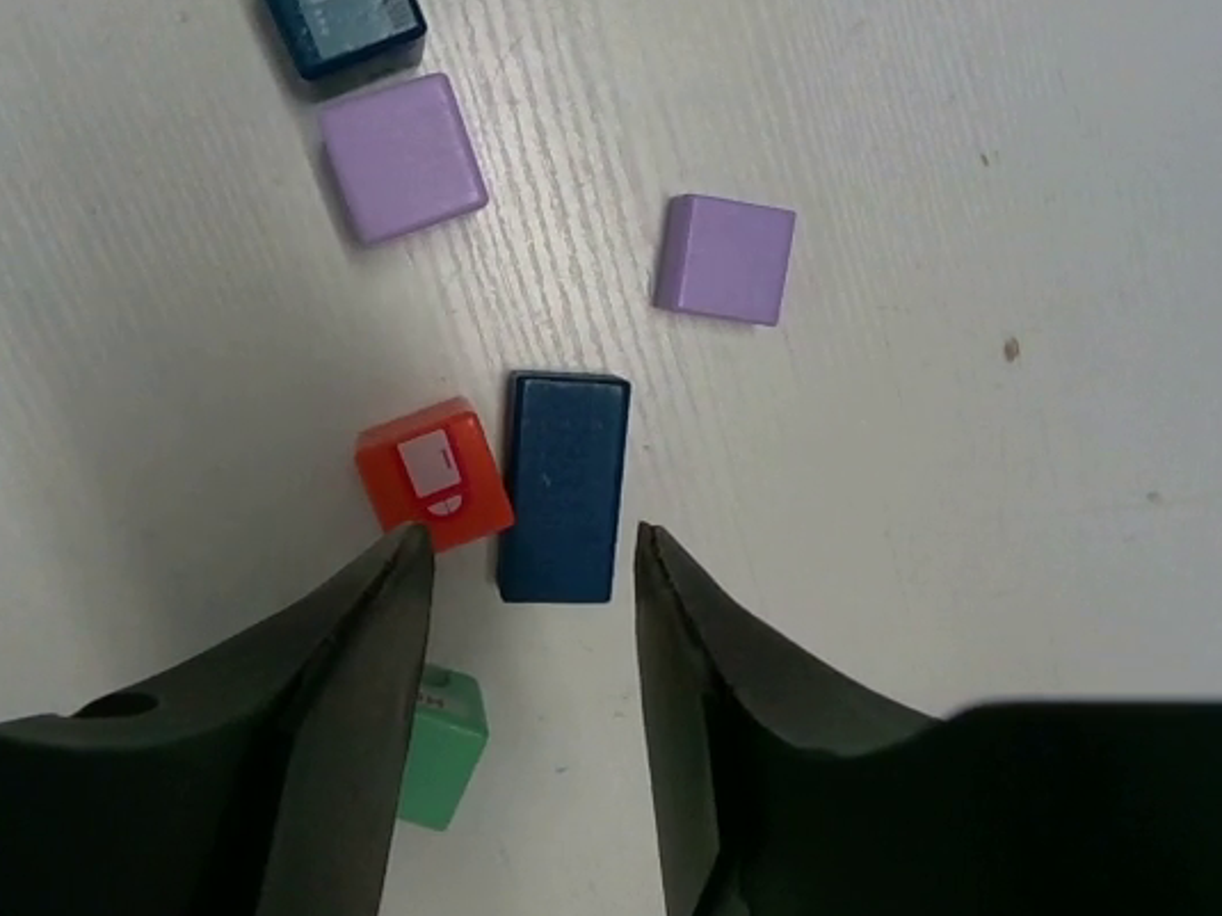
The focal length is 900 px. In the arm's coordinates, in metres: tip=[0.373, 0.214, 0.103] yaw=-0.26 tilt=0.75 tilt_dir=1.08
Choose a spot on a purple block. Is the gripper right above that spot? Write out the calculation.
Purple block: pixel (409, 177)
Spot straight below the gripper: (487, 476)
Error right in the picture: about -0.017 m
Error up in the picture: about 0.067 m
Picture right, in the arm's axes = (cos(yaw), sin(yaw)) = (cos(-0.26), sin(-0.26)) = (0.966, -0.257)
Picture up, in the arm's axes = (-sin(yaw), cos(yaw)) = (0.257, 0.966)
Move = error right * picture right + error up * picture up = -0.017 * (0.966, -0.257) + 0.067 * (0.257, 0.966) = (0.001, 0.069) m
Goal = tip + move = (0.373, 0.214) + (0.001, 0.069) = (0.374, 0.283) m
Length of the move = sqrt(0.001^2 + 0.069^2) = 0.069 m
Lined up (within 0.02 m)? 0.069 >= 0.02, so no
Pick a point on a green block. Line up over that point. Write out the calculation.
Green block: pixel (448, 729)
Spot straight below the gripper: (487, 476)
Error right in the picture: about -0.010 m
Error up in the picture: about -0.064 m
Picture right, in the arm's axes = (cos(yaw), sin(yaw)) = (cos(-0.26), sin(-0.26)) = (0.966, -0.257)
Picture up, in the arm's axes = (-sin(yaw), cos(yaw)) = (0.257, 0.966)
Move = error right * picture right + error up * picture up = -0.010 * (0.966, -0.257) + (-0.064) * (0.257, 0.966) = (-0.026, -0.059) m
Goal = tip + move = (0.373, 0.214) + (-0.026, -0.059) = (0.347, 0.155) m
Length of the move = sqrt((-0.026)^2 + (-0.059)^2) = 0.064 m
Lined up already (within 0.02 m)? 0.064 >= 0.02, so no
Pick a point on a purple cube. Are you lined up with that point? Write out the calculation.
Purple cube: pixel (729, 250)
Spot straight below the gripper: (487, 476)
Error right in the picture: about 0.063 m
Error up in the picture: about 0.054 m
Picture right, in the arm's axes = (cos(yaw), sin(yaw)) = (cos(-0.26), sin(-0.26)) = (0.966, -0.257)
Picture up, in the arm's axes = (-sin(yaw), cos(yaw)) = (0.257, 0.966)
Move = error right * picture right + error up * picture up = 0.063 * (0.966, -0.257) + 0.054 * (0.257, 0.966) = (0.075, 0.036) m
Goal = tip + move = (0.373, 0.214) + (0.075, 0.036) = (0.448, 0.250) m
Length of the move = sqrt(0.075^2 + 0.036^2) = 0.083 m
Lined up (within 0.02 m)? 0.083 >= 0.02, so no
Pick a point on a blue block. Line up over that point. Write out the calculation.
Blue block: pixel (565, 416)
Spot straight below the gripper: (487, 476)
Error right in the picture: about 0.022 m
Error up in the picture: about 0.012 m
Picture right, in the arm's axes = (cos(yaw), sin(yaw)) = (cos(-0.26), sin(-0.26)) = (0.966, -0.257)
Picture up, in the arm's axes = (-sin(yaw), cos(yaw)) = (0.257, 0.966)
Move = error right * picture right + error up * picture up = 0.022 * (0.966, -0.257) + 0.012 * (0.257, 0.966) = (0.024, 0.006) m
Goal = tip + move = (0.373, 0.214) + (0.024, 0.006) = (0.397, 0.220) m
Length of the move = sqrt(0.024^2 + 0.006^2) = 0.025 m
Lined up already (within 0.02 m)? 0.025 >= 0.02, so no
